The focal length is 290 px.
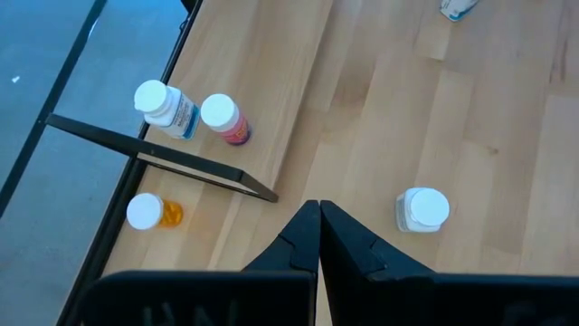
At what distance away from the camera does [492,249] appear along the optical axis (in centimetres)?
36.3

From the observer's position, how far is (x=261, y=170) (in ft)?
1.235

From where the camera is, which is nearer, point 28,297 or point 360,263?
point 360,263

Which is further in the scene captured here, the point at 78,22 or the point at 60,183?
the point at 78,22

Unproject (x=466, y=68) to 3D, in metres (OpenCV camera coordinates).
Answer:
(0.256, -0.143, 0.425)

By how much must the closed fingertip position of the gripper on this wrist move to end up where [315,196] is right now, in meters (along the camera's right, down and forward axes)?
(0.023, 0.023, 0.296)

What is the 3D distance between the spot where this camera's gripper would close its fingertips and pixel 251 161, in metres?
0.280

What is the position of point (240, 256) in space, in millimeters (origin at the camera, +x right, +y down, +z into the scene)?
(-70, 124, 398)

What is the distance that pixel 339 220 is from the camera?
8.6 cm

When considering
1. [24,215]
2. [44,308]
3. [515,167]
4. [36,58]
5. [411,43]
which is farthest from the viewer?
[36,58]

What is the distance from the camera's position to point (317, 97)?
1.442ft

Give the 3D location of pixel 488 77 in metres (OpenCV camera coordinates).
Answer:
(0.283, -0.127, 0.418)

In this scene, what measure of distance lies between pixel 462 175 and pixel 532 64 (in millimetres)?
197

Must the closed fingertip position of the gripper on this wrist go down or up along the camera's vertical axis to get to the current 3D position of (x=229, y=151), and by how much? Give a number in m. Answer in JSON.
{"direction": "up", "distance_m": 0.038}

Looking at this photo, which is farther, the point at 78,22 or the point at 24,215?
the point at 78,22

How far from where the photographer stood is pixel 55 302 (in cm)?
117.8

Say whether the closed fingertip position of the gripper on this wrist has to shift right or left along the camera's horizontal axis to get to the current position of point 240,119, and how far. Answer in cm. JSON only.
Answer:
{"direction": "left", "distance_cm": 6.9}

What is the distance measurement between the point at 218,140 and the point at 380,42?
289 millimetres

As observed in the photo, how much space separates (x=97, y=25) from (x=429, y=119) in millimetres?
1794

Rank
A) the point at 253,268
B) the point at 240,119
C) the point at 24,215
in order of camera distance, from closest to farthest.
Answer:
1. the point at 253,268
2. the point at 240,119
3. the point at 24,215

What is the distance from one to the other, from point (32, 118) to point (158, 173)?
4.935 feet

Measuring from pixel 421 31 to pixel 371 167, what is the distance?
230mm

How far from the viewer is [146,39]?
1.474 meters

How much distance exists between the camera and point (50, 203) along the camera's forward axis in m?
1.310

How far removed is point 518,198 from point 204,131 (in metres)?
0.423

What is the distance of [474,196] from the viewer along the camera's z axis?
1.251 feet

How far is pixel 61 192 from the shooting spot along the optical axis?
131.7cm
